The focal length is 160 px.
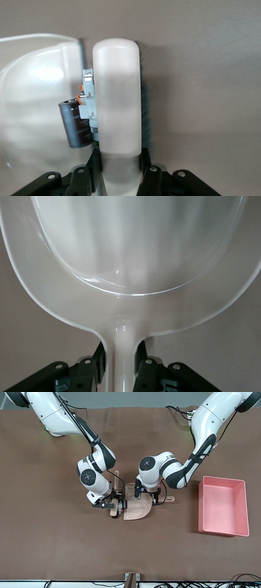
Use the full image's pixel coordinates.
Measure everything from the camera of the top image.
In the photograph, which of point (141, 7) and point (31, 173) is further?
point (31, 173)

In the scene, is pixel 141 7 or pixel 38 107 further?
pixel 38 107

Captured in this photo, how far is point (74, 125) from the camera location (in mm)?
151

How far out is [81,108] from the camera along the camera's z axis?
0.473 ft

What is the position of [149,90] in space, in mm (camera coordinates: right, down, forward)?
(20, -9, 170)

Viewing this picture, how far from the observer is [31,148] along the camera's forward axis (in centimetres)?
21.6

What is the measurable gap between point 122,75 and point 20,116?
0.563 feet

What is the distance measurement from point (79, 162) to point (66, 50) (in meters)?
0.139

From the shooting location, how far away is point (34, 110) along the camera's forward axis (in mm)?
201

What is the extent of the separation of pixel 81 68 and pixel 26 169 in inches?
6.93

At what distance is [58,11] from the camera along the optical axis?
0.566ft

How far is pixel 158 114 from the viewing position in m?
0.173

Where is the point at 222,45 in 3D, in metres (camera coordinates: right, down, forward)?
(0.085, -0.050, 0.147)

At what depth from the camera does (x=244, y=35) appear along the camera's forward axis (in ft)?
0.466

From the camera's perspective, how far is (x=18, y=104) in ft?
0.672

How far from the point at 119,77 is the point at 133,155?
6.6cm

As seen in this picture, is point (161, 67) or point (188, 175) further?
point (161, 67)
